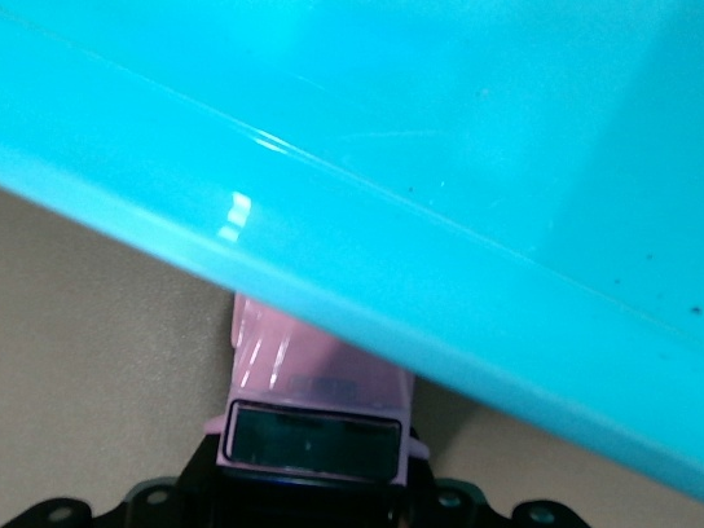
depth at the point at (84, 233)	15.3 centimetres
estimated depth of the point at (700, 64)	13.7 centimetres
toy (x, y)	(316, 410)
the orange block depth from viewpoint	not in the image
